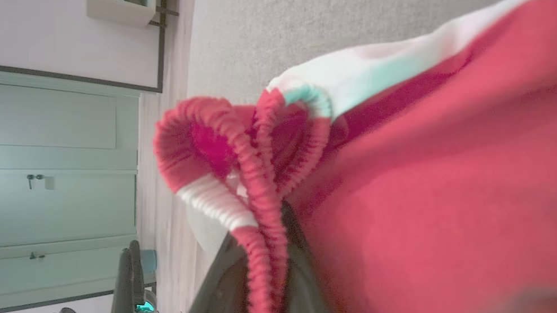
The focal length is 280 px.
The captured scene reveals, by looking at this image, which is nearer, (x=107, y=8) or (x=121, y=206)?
(x=107, y=8)

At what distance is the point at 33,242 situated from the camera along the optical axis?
248.8 cm

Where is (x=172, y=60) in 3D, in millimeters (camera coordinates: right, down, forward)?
(-709, -645, 1902)

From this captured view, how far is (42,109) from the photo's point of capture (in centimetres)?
226.7

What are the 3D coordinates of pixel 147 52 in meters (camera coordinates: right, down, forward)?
(-0.941, -0.749, 2.025)

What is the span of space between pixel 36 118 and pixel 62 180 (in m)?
0.605

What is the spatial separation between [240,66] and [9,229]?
10.983 feet

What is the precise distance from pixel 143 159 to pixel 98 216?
32.24 inches

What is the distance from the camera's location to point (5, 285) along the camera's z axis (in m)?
2.268

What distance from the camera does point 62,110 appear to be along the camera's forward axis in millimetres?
2349

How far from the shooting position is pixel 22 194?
2.344 metres

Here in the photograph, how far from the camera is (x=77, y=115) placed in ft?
7.931

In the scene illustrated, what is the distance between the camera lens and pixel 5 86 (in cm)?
209.4

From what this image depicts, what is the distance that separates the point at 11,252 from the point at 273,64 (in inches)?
139.29

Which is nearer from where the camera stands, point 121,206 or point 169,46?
point 169,46

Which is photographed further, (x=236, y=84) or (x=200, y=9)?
(x=200, y=9)

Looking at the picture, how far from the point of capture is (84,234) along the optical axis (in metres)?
2.723
